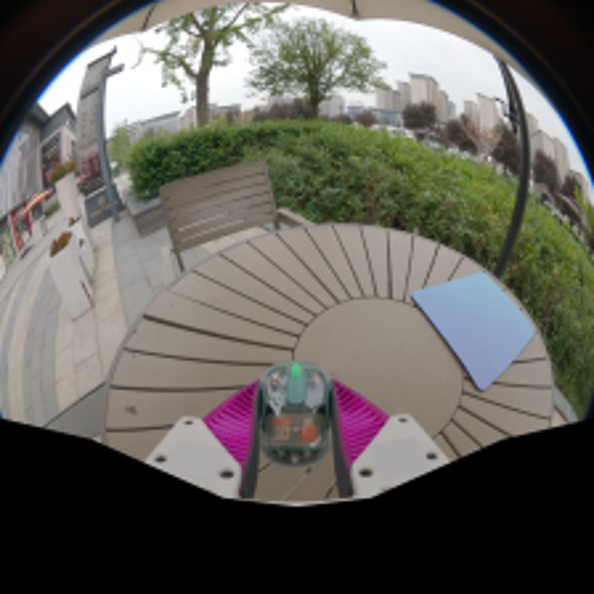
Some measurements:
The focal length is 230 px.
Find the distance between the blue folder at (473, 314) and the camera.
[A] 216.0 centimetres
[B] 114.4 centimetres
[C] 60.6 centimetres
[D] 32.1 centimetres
[D] 32.1 centimetres
